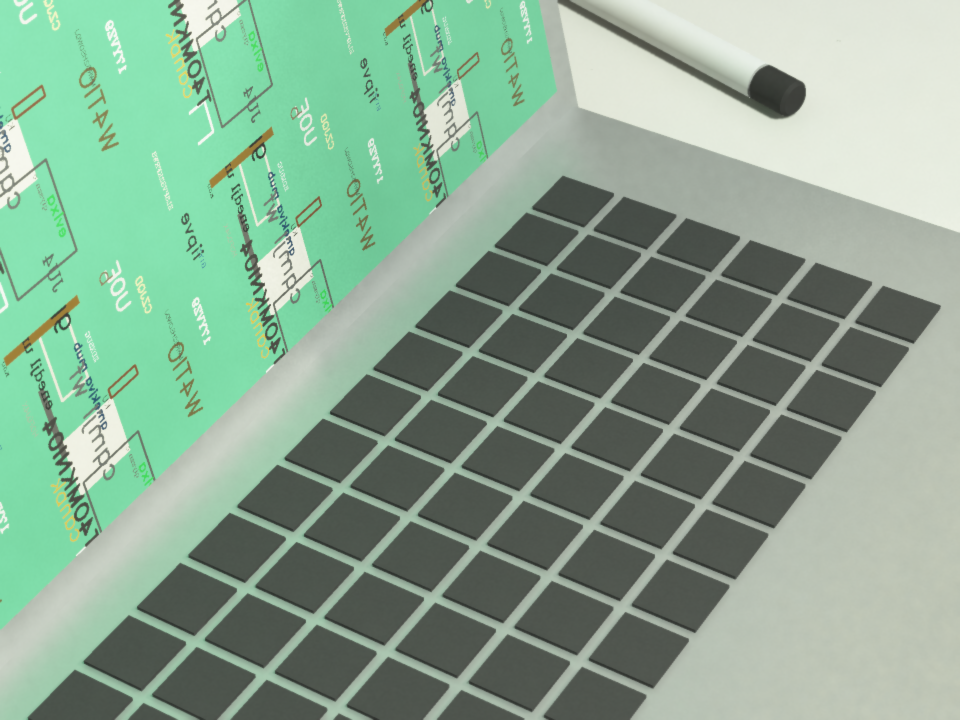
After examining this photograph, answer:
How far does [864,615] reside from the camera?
1.828 feet

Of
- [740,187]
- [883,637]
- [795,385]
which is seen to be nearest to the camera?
[883,637]

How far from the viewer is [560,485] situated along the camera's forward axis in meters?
0.590

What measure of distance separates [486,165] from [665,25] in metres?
0.095

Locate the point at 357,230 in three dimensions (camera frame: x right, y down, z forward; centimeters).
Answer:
(-3.1, -3.3, 63.4)

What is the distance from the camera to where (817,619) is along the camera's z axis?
21.92 inches

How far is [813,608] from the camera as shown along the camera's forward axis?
55.9 centimetres

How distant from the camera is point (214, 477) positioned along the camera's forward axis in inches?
23.52

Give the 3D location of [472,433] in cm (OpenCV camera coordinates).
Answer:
(-0.2, 1.8, 60.5)

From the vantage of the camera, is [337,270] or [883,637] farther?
[337,270]

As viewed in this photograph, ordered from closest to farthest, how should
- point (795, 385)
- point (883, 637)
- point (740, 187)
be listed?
point (883, 637) → point (795, 385) → point (740, 187)

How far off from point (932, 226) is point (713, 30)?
125 millimetres

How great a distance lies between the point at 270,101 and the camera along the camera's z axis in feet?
1.954

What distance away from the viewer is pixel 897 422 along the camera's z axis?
23.82 inches

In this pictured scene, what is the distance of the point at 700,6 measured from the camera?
769 mm

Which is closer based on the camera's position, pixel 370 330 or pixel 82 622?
pixel 82 622

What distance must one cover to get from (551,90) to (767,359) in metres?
0.118

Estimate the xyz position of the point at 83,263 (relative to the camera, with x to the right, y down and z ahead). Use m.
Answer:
(-0.087, -0.021, 0.551)

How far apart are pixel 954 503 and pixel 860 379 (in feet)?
0.155

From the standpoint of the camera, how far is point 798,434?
1.973 ft

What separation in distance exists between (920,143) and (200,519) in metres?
0.247

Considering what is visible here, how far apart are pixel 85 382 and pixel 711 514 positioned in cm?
14.6
